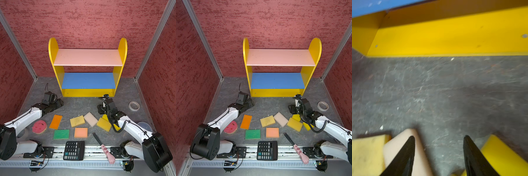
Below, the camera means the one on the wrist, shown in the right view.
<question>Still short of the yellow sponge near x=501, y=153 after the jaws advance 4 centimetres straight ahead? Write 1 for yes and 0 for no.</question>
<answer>0</answer>
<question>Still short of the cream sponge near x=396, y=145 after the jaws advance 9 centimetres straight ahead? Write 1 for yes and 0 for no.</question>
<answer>0</answer>
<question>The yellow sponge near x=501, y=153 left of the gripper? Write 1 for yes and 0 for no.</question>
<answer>0</answer>
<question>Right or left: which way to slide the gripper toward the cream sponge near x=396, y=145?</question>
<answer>left</answer>
